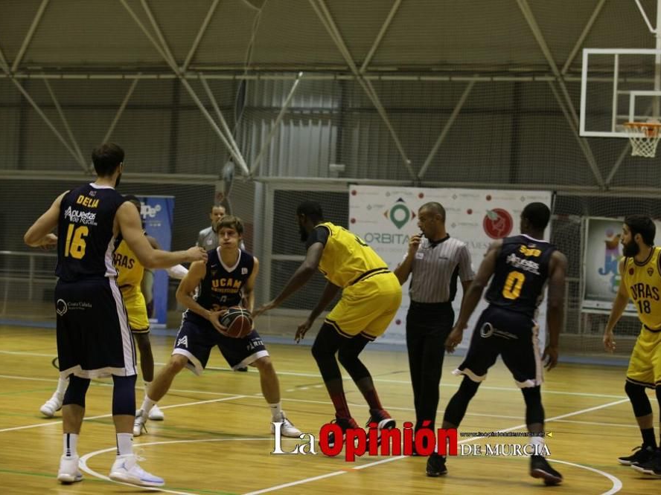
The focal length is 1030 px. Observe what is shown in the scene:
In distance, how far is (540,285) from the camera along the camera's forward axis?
7012 mm

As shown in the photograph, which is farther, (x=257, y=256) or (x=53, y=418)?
(x=257, y=256)

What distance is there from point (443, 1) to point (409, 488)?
14006mm

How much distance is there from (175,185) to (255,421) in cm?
1482

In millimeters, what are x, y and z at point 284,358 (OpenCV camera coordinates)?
(-707, 1718, 15963)

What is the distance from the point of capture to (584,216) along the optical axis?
18346mm

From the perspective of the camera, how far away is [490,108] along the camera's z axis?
64.4ft

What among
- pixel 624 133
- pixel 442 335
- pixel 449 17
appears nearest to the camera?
pixel 442 335

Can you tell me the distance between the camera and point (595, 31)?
60.0ft

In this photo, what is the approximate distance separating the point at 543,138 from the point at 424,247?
11.7 meters

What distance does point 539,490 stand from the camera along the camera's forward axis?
667cm

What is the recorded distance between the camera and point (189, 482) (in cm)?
655

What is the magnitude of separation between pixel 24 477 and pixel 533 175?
1435 centimetres

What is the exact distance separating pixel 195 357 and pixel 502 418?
355 cm

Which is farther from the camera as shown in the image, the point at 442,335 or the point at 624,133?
the point at 624,133

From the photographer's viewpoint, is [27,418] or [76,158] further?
[76,158]

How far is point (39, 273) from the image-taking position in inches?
968

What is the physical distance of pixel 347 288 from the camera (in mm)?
8367

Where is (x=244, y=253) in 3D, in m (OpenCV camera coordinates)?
(-0.70, 0.05, 8.46)

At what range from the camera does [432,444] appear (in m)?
7.69

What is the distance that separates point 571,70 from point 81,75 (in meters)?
10.0

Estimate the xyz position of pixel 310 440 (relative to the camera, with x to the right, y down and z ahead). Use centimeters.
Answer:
(-16, 155, 830)

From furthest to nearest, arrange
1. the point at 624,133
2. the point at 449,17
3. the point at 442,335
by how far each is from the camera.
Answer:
the point at 449,17 > the point at 624,133 > the point at 442,335
